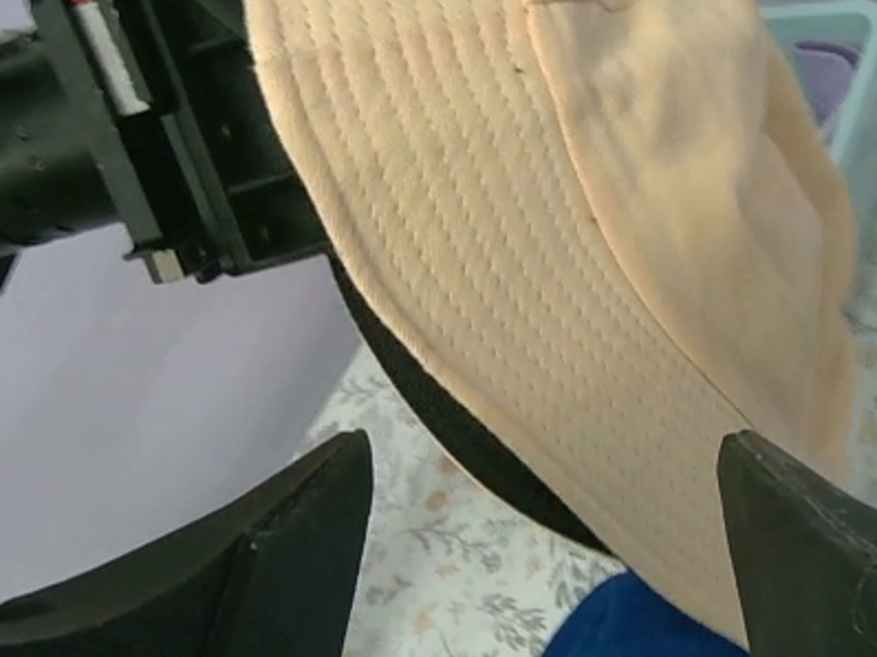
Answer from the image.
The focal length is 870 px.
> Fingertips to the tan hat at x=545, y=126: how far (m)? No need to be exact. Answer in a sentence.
Measured from the fingertips, the tan hat at x=545, y=126 is 0.08 meters away.
